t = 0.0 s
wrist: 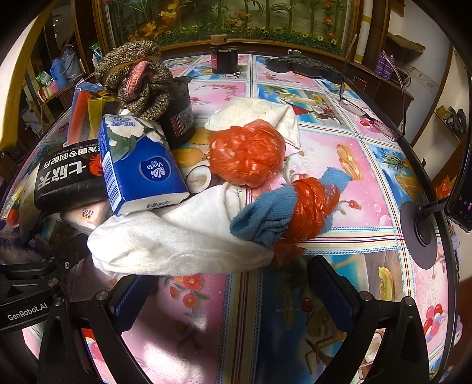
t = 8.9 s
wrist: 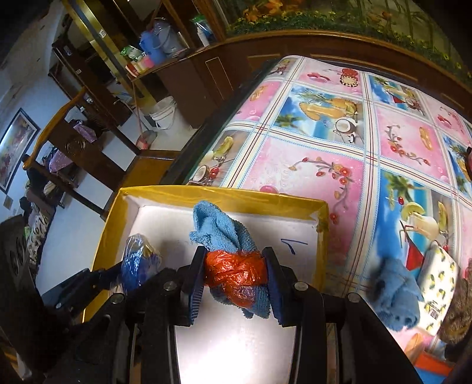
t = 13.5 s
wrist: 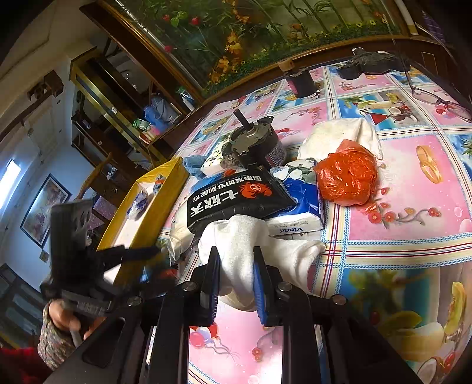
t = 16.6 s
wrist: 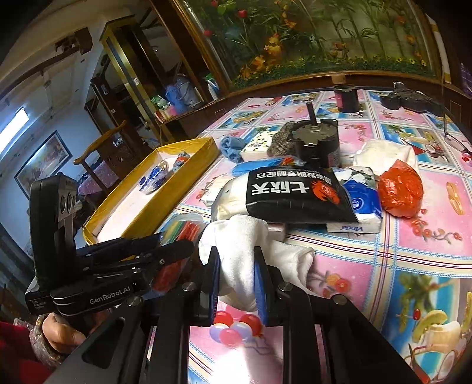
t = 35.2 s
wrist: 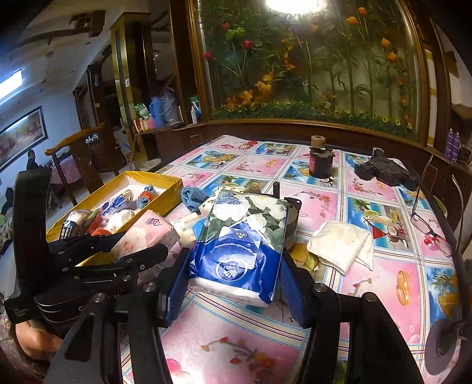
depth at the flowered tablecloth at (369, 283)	160 mm.
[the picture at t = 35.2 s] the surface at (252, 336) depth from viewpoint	143 mm.
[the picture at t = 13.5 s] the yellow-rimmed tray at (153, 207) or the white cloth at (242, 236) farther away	The yellow-rimmed tray.
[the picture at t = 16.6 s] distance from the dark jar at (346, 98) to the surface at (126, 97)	4503 mm.
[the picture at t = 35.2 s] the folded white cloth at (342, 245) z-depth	188 mm.
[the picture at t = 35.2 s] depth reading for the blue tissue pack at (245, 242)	110 mm.
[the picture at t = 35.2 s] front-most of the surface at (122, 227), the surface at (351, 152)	The surface at (122, 227).
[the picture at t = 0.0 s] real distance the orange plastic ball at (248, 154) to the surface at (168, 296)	112 mm.
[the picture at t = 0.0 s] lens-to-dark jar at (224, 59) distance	279 mm.
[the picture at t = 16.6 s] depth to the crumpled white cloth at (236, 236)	118 mm.
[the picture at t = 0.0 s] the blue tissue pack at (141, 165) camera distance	102 mm.
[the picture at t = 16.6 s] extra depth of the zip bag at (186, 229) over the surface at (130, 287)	78 mm.
